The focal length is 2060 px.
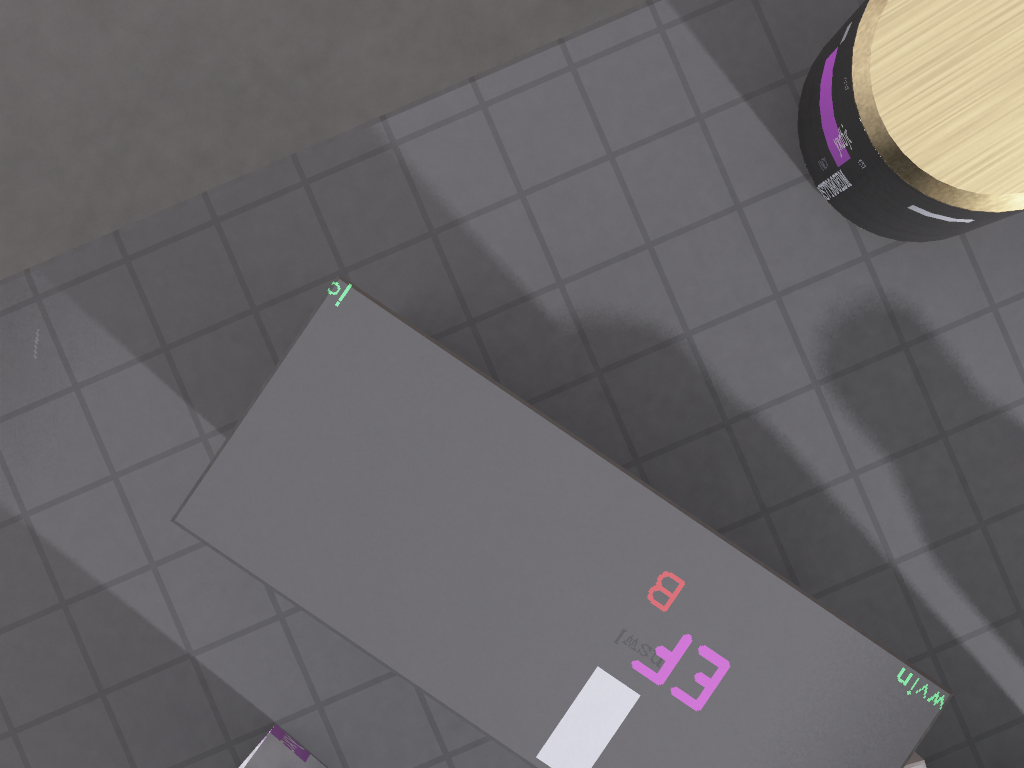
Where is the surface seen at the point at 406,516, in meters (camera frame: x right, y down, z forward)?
(-0.022, 0.028, 0.439)

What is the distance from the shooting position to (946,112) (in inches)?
20.88

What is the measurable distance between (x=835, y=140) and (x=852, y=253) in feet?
0.234

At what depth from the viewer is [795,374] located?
0.640 m

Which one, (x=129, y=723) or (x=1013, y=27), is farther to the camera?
(x=129, y=723)

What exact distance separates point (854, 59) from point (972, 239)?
12.5 centimetres

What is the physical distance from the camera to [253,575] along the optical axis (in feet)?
1.441

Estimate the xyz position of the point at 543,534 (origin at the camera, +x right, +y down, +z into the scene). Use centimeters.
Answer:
(0.7, 3.2, 43.9)

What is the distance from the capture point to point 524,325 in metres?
0.640

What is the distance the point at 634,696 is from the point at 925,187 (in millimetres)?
171

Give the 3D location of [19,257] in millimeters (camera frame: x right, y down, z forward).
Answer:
(-319, -82, 1334)

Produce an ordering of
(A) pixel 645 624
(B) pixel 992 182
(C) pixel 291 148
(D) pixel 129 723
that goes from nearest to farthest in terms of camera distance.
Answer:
(A) pixel 645 624 < (B) pixel 992 182 < (D) pixel 129 723 < (C) pixel 291 148

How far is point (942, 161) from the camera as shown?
0.530m

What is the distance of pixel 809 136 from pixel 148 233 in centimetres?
20.5

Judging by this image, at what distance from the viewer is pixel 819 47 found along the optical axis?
25.23 inches

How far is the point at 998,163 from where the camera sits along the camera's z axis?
0.530 metres

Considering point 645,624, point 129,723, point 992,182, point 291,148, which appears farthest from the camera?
point 291,148

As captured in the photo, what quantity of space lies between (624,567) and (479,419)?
0.145 feet

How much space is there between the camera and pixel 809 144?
618 mm

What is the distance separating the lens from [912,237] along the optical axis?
0.620 m

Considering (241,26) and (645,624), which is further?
(241,26)

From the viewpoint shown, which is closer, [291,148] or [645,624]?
[645,624]
